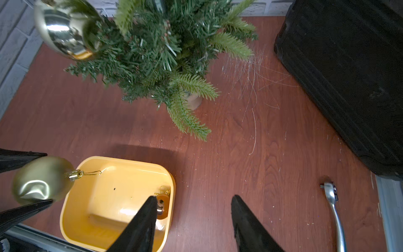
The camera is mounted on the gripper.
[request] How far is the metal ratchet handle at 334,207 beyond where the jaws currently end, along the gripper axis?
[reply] 126 millimeters.
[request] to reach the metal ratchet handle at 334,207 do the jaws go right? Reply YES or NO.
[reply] YES.
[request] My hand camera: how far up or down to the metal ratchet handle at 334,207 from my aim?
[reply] Down: 182 millimeters.
